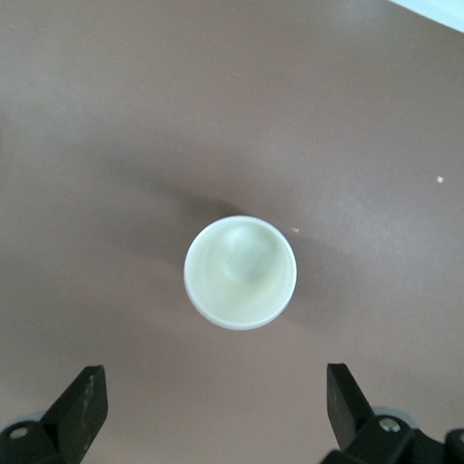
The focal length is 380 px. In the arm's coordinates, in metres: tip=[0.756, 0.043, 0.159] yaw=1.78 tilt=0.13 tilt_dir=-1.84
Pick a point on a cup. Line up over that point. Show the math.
Cup: at (240, 271)
Where the gripper would land: (249, 291)
Gap right in the picture ≈ -0.009 m
Gap up in the picture ≈ 0.017 m
Picture right, in the arm's axes = (cos(yaw), sin(yaw)) = (cos(1.78), sin(1.78)) = (-0.208, 0.978)
Picture up, in the arm's axes = (-sin(yaw), cos(yaw)) = (-0.978, -0.208)
Move = gap right × picture right + gap up × picture up = -0.009 × (-0.208, 0.978) + 0.017 × (-0.978, -0.208) = (-0.015, -0.012) m
Goal = tip + move = (0.756, 0.043) + (-0.015, -0.012) = (0.741, 0.031) m
Distance to move = √((-0.015)² + (-0.012)²) = 0.019 m
Already lined up (within 0.02 m)? 0.019 < 0.02, so yes
